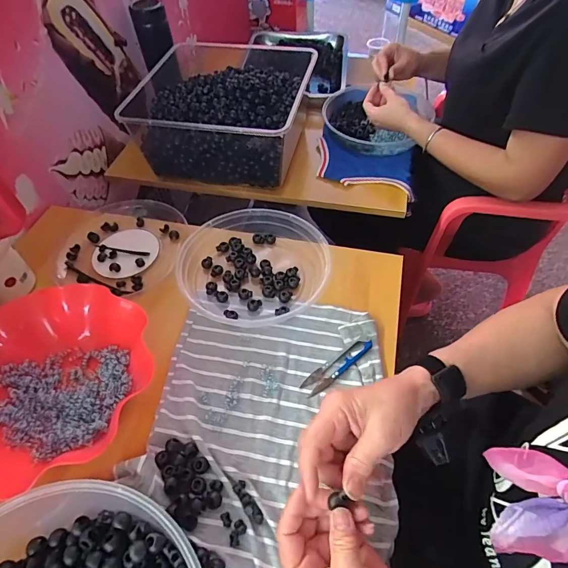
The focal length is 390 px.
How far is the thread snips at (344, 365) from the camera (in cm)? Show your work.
Edge pixels: (308, 396), (372, 343)
True span: about 9.8 cm
Apparent span = sqrt((372 - 308)^2 + (396 - 343)^2) = 83 px
Depth = focal length * true span / apparent span = 390 * 9.8 / 83 = 46.0 cm
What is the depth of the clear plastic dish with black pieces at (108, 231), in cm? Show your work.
Edge pixels: (60, 249), (178, 248)
True span: about 18.0 cm
Apparent span = sqrt((178 - 60)^2 + (249 - 248)^2) = 118 px
Depth = focal length * true span / apparent span = 390 * 18.0 / 118 = 59.5 cm
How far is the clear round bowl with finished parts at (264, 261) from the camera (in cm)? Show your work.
Edge pixels: (176, 267), (330, 267)
True span: about 21.6 cm
Apparent span = 330 - 176 = 154 px
Depth = focal length * true span / apparent span = 390 * 21.6 / 154 = 54.7 cm
